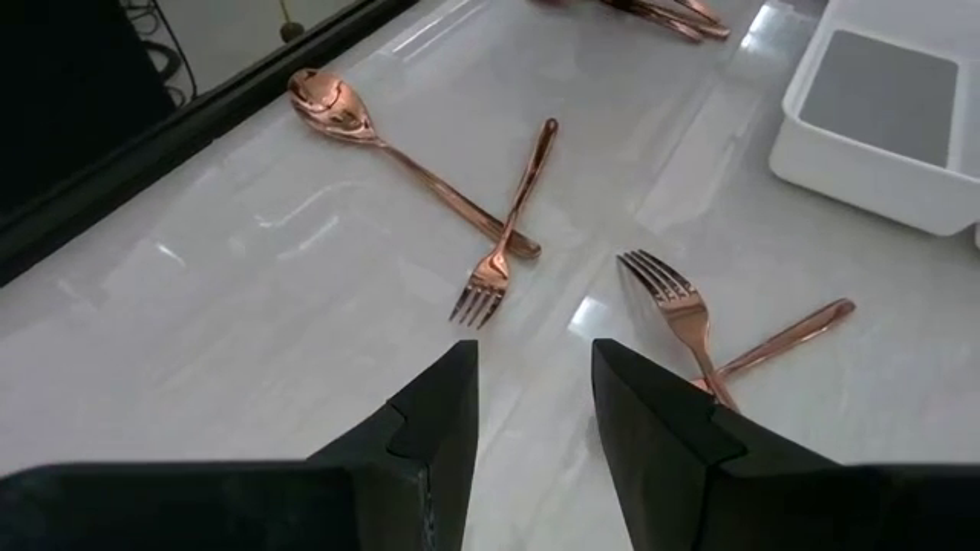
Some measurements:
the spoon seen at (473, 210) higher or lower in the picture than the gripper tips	higher
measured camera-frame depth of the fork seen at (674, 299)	24.4 cm
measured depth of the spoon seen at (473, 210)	29.2 cm
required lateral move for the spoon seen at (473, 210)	left
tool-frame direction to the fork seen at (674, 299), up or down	down
